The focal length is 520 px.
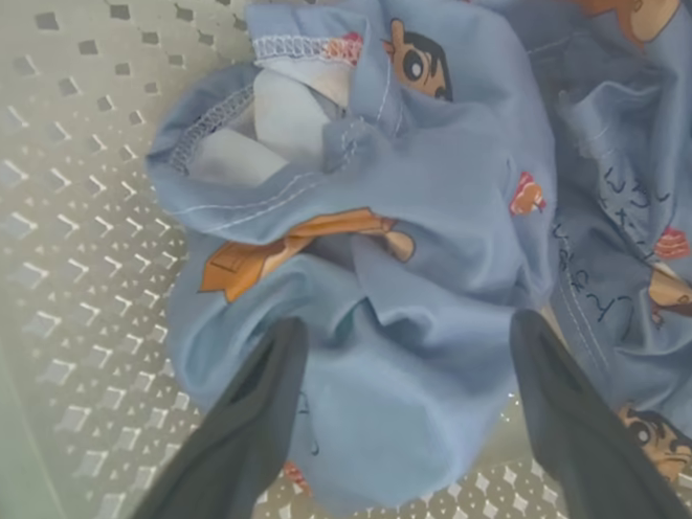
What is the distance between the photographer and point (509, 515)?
0.180 metres

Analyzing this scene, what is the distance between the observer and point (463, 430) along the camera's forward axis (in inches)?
4.69

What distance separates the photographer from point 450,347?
0.388 ft

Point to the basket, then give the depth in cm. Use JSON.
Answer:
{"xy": [68, 185], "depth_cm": 14.3}

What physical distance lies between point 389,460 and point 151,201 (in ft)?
0.339

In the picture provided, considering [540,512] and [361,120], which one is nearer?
[361,120]

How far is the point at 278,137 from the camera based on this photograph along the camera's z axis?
150 mm

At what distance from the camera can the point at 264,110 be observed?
15.4 centimetres

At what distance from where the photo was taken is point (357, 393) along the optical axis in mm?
126

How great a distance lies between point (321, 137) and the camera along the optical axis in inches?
5.62

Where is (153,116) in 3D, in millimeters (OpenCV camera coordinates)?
(-58, -44, 166)

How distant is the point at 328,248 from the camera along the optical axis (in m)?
0.133

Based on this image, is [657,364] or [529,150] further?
[657,364]

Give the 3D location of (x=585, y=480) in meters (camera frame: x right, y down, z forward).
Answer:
(0.035, 0.033, 0.074)

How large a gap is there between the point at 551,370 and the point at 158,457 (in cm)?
11.7

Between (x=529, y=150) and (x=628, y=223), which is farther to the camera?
(x=628, y=223)

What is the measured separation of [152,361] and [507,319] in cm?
10.5

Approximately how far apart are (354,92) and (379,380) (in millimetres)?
78
